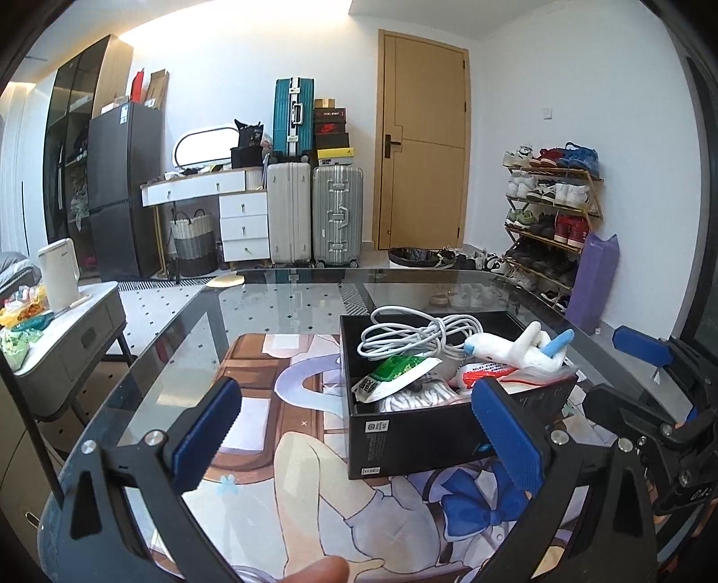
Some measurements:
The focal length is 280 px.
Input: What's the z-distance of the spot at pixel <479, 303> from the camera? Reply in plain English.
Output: The z-distance from the camera to the spot at pixel <479, 303> is 47.8 centimeters.
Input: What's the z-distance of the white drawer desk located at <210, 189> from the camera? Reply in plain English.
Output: The z-distance from the camera to the white drawer desk located at <210, 189> is 158.7 centimeters.
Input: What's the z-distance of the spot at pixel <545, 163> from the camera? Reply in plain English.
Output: The z-distance from the camera to the spot at pixel <545, 163> is 117.4 centimeters.
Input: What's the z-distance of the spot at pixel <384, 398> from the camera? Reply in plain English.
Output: The z-distance from the camera to the spot at pixel <384, 398> is 17.9 centimeters.
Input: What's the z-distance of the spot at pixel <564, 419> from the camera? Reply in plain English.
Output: The z-distance from the camera to the spot at pixel <564, 419> is 20.2 centimeters.
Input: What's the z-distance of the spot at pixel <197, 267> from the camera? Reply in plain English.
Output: The z-distance from the camera to the spot at pixel <197, 267> is 179.1 centimeters.
